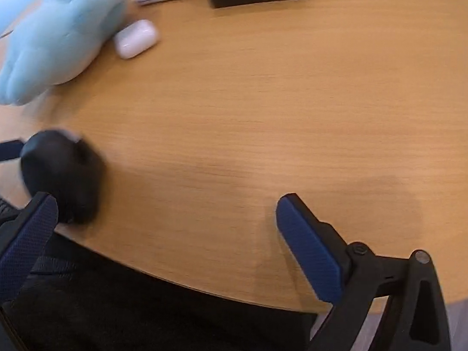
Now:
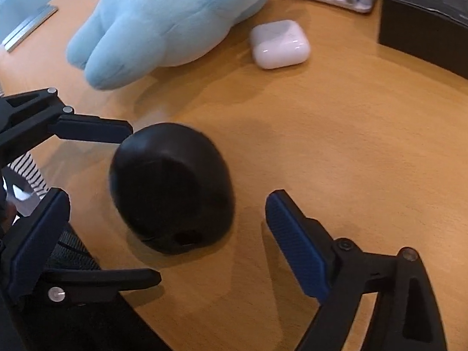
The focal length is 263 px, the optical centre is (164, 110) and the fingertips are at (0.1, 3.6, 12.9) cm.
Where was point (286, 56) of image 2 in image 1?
[139, 44]
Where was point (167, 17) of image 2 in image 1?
[50, 43]
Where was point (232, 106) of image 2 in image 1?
[111, 90]
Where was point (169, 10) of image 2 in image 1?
[51, 37]
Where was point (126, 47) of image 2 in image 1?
[29, 68]
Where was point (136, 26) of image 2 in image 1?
[32, 54]
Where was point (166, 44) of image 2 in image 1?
[55, 60]
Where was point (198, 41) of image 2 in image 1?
[76, 54]
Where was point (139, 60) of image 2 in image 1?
[38, 75]
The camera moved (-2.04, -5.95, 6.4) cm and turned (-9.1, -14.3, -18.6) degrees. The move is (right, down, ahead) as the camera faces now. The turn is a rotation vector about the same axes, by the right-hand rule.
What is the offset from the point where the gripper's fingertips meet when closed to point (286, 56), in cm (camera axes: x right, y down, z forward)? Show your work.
Match in image 1: (139, 44)
Lens distortion: large, but it has little effect on this depth
Without the rotation = (139, 44) rotated by (9.1, 14.3, 18.6) degrees = (236, 2)
Shift in y = 2 - 56 = -54 px
Pixels from centre = 2 - 110 = -108 px
Depth = (focal length * move down - pixels from centre * move ahead) / shift = (263 * (-5.95) - (-108) * 6.4) / (-54) = (-1564.85 - (-691.2)) / (-54) = -873.65 / (-54) = 16.2 cm
Right of the camera: about 8.2 cm
Down from the camera: about -3.7 cm
From the fingertips = (right, down, depth) - fingertips = (8.2, -3.7, 16.2) - (0.1, 3.6, 12.9) = (8.1, -7.3, 3.3) cm
Between the fingers? no
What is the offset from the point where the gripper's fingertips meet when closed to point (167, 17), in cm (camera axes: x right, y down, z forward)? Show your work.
Match in image 1: (50, 43)
Lens distortion: too large to triangulate
Depth: about 15.3 cm
Right of the camera: about 0.1 cm
Down from the camera: about -5.6 cm
From the fingertips = (right, down, depth) - fingertips = (0.1, -5.6, 15.3) - (0.1, 3.6, 12.9) = (0.0, -9.2, 2.4) cm
Between the fingers? no
